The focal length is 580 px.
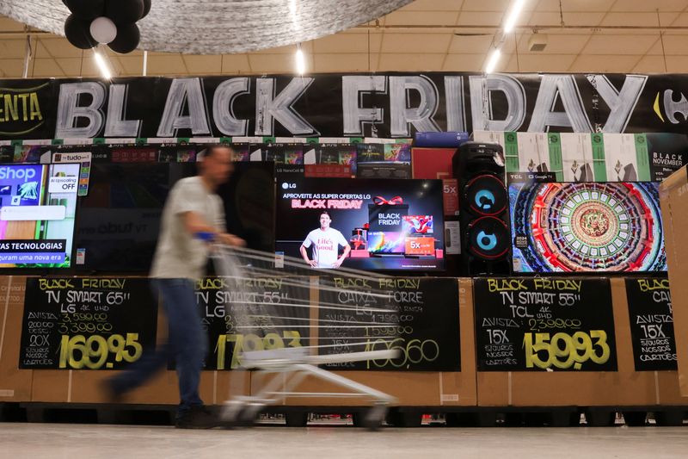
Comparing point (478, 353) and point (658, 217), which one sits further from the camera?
point (658, 217)

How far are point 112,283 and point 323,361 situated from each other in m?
1.64

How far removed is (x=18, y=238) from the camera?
14.0 ft

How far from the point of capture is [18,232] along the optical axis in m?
4.29

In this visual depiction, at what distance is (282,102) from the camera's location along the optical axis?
5.25 meters

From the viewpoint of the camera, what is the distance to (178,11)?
4.26 meters

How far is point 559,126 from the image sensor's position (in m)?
5.18

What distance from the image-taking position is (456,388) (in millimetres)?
3438

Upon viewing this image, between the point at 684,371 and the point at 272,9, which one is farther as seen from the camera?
the point at 272,9

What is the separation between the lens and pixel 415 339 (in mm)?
3533

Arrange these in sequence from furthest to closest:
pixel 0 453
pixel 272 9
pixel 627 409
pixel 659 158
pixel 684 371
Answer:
pixel 659 158, pixel 272 9, pixel 627 409, pixel 684 371, pixel 0 453

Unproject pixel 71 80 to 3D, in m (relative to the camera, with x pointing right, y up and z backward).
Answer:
(-2.50, 1.37, -5.37)

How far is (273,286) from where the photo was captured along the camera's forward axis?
2.86 meters

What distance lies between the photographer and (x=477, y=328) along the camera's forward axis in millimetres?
3555

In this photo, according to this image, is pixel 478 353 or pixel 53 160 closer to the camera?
pixel 478 353

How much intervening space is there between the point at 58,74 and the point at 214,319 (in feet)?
21.6

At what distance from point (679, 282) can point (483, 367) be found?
129 centimetres

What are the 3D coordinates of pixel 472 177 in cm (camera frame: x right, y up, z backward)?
(91, 36, -412)

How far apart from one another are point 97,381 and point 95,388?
0.15ft

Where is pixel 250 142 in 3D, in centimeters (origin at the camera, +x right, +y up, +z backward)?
(-82, 76, -514)

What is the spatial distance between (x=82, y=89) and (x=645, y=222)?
4.90m

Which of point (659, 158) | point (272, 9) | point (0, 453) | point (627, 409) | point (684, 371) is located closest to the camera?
point (0, 453)

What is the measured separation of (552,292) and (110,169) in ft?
10.6
